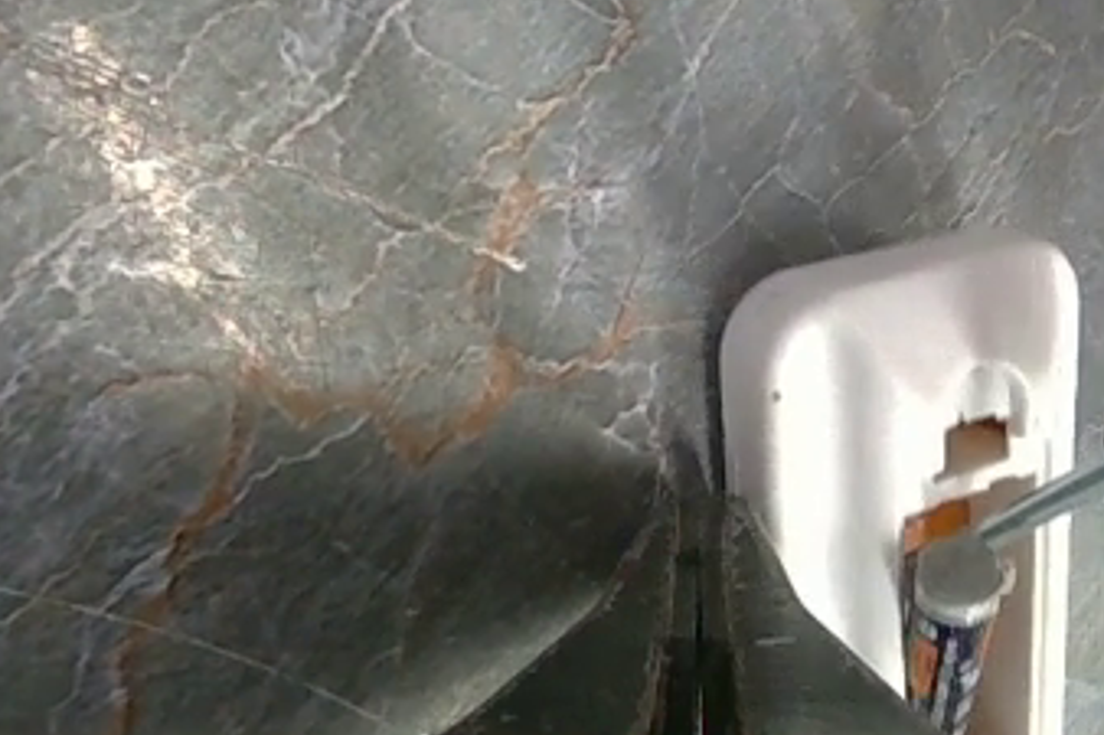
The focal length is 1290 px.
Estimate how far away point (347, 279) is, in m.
0.118
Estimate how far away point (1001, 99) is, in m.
0.181
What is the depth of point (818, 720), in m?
0.084
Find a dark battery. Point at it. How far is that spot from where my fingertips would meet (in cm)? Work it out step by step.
Where the fingertips would meet: pixel (695, 530), depth ≈ 14.9 cm
Dark battery: pixel (961, 579), depth ≈ 14.8 cm
Forward = object depth − fingertip depth = 14.8 − 14.9 = -0.1 cm
Right of the fingertips ≈ 3.1 cm
Down from the fingertips ≈ 0.6 cm
Distance = √(forward² + right² + down²) = √((-0.1)² + 3.1² + 0.6²) = 3.2 cm
